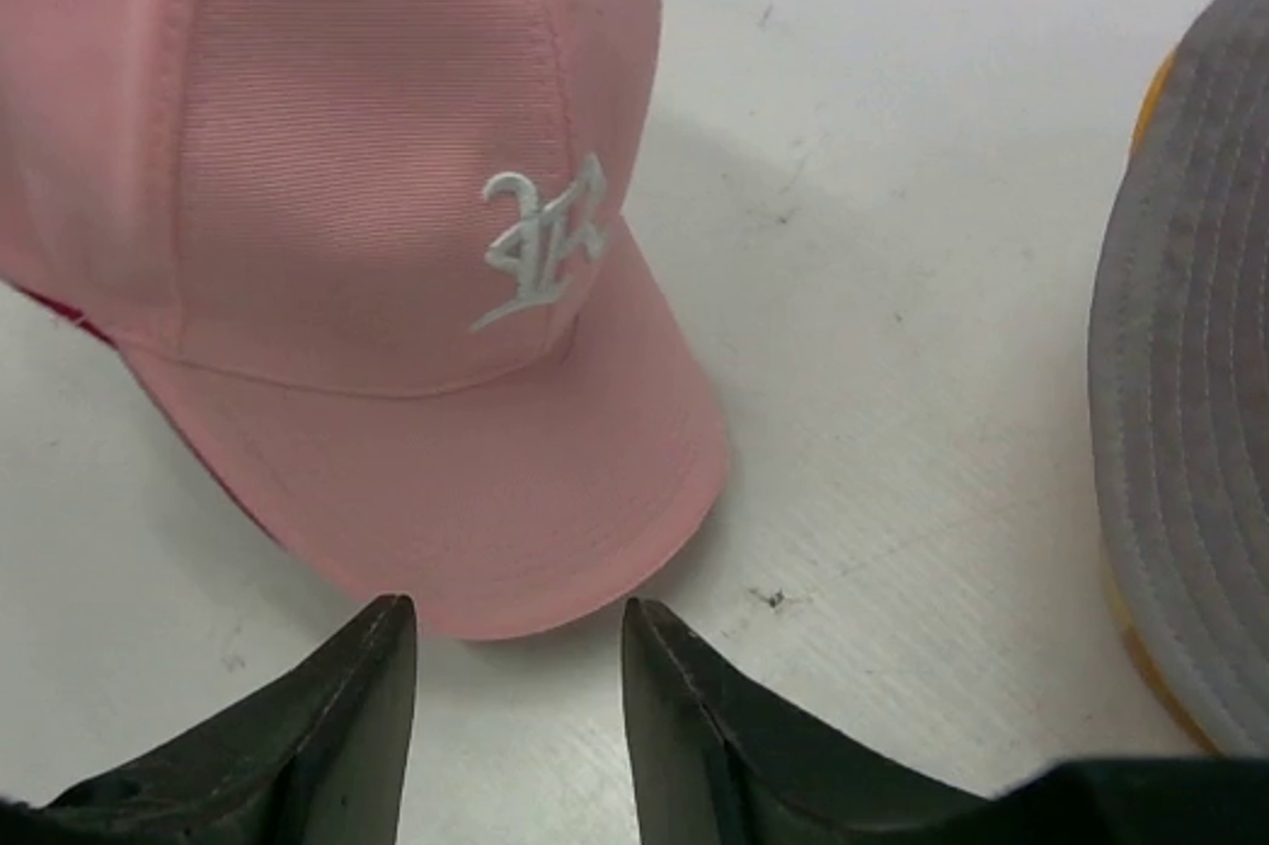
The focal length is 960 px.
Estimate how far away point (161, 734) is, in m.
0.329
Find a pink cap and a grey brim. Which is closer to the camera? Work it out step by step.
Pink cap: at (311, 148), depth ≈ 18.1 cm
Grey brim: at (1192, 340), depth ≈ 20.8 cm
Comparison: 18.1 < 20.8
Answer: pink cap
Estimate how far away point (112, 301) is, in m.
0.205
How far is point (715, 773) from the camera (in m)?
0.078
